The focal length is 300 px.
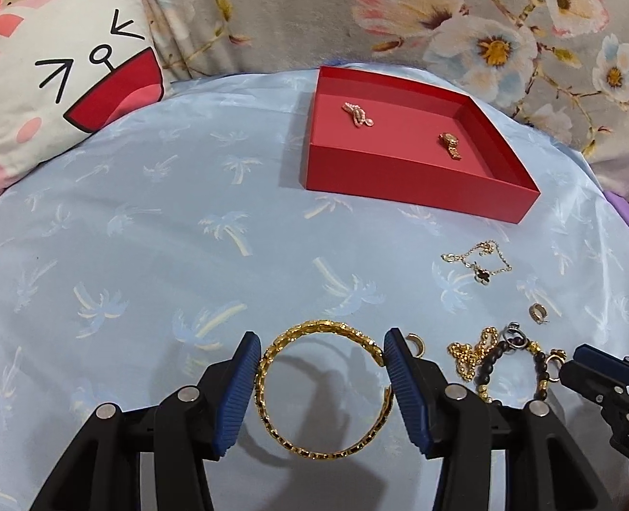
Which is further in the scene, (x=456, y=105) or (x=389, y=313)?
(x=456, y=105)

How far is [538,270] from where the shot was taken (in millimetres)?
224

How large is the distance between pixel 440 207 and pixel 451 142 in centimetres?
13.3

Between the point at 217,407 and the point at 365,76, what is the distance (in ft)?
1.466

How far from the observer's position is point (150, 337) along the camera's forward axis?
146 mm

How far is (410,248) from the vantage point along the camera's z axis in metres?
0.223

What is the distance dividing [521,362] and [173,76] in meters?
0.678

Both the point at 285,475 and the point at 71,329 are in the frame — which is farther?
the point at 71,329

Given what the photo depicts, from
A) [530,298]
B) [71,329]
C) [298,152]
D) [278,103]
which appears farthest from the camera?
[278,103]

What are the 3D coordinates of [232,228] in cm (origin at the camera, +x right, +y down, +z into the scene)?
(-6.2, -2.0, 21.6)

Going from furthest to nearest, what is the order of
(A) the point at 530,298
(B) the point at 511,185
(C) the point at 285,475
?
(B) the point at 511,185 → (A) the point at 530,298 → (C) the point at 285,475

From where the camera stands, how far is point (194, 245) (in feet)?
0.653

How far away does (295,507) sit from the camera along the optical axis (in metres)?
0.096

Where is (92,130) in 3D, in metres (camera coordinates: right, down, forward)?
(-0.320, -0.179, 0.308)

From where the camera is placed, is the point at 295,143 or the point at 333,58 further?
the point at 333,58

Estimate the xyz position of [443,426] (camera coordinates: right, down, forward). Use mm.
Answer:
(34, 45, 62)

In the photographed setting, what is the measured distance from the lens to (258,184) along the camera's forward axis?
261mm

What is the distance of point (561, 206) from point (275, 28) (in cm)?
53.5

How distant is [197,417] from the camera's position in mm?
66

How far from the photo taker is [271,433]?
0.107 metres

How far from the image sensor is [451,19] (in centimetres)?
33.5

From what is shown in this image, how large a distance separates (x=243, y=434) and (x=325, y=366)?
0.056m

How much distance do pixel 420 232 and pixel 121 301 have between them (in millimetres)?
233
